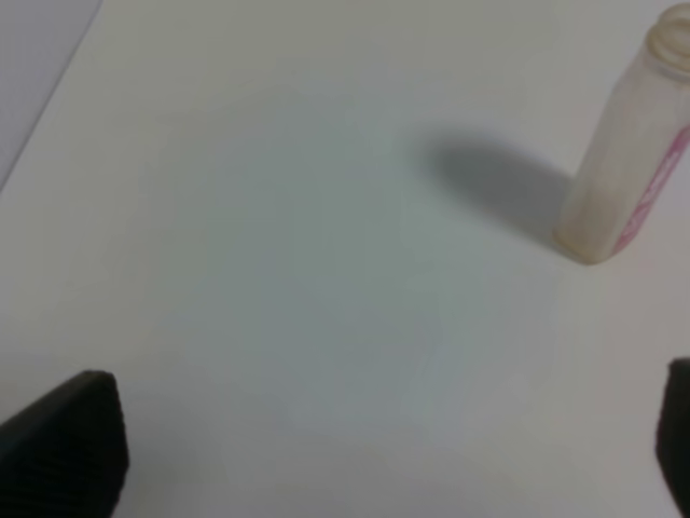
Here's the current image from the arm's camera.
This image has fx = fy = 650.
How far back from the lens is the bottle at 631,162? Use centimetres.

33.6 centimetres from the camera.

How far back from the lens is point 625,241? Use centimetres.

38.8 centimetres from the camera.

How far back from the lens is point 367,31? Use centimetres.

55.2 centimetres from the camera.

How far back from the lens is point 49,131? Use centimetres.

47.4 centimetres from the camera.

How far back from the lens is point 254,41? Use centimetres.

54.4 centimetres from the camera.

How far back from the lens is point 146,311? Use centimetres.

37.3 centimetres from the camera.

